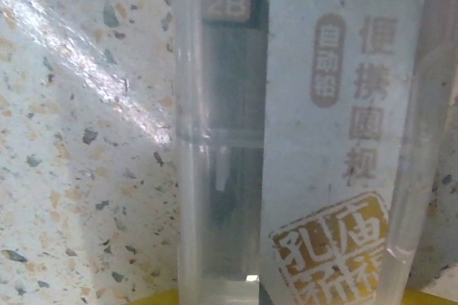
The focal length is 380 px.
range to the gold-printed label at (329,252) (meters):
0.074
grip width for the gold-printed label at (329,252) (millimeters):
22
